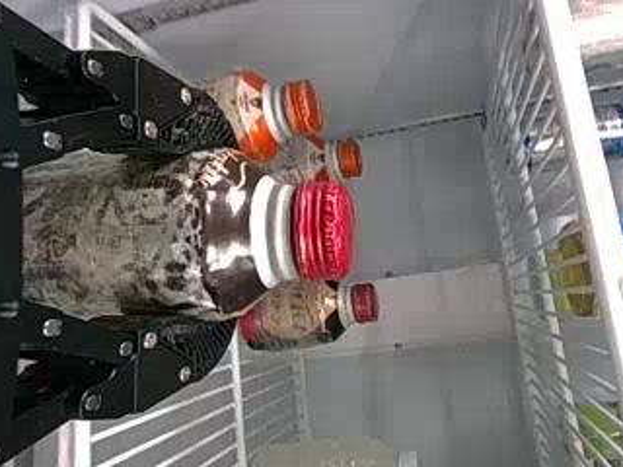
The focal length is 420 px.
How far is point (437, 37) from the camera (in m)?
0.379
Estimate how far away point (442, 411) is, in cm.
52.9
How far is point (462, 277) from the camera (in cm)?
52.9
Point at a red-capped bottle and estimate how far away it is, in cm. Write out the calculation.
Location: (273, 113)
Endpoints: (250, 70), (289, 140)
Apparent size = sqrt((289 - 250)^2 + (140 - 70)^2) = 80 px
True size ≈ 5.4 cm
Depth = focal length * true size / apparent size = 420 * 5.4 / 80 = 28.4 cm
